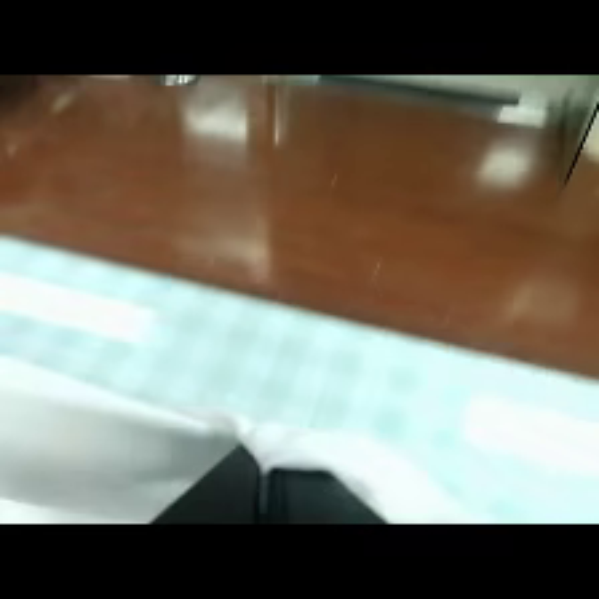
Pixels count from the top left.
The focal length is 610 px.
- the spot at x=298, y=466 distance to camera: 16.6 centimetres
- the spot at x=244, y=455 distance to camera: 17.4 centimetres
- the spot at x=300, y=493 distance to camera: 14.9 centimetres
